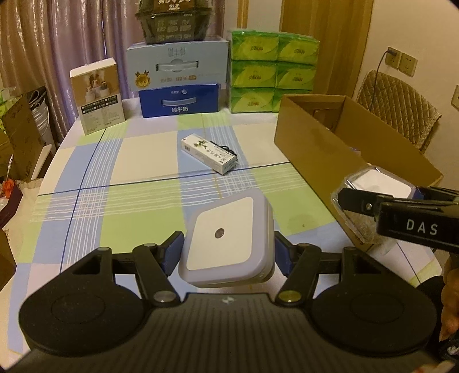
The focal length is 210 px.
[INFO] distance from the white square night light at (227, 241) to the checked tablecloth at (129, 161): 15 in
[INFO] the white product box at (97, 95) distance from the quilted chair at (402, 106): 42 in
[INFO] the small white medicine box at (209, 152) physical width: 2 in
